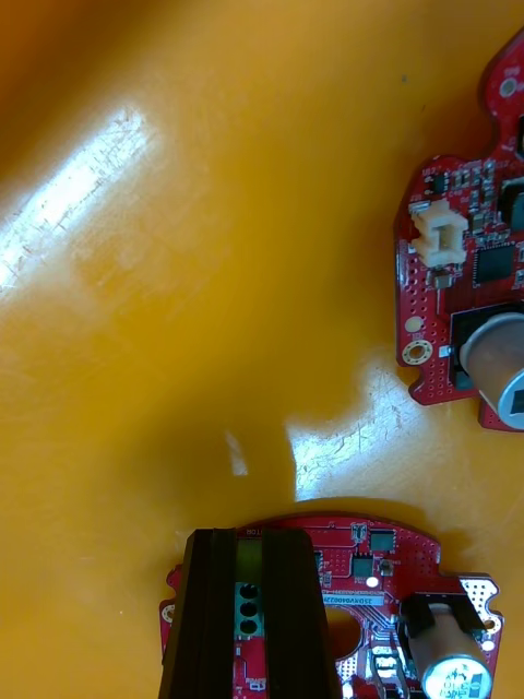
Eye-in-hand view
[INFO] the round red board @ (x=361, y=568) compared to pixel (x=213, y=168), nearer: pixel (x=213, y=168)
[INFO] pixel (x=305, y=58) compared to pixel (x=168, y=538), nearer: pixel (x=305, y=58)
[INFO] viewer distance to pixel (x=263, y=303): 8.4 cm
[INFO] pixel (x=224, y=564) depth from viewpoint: 8.8 cm
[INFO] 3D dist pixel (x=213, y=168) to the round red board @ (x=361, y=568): 10.1 cm
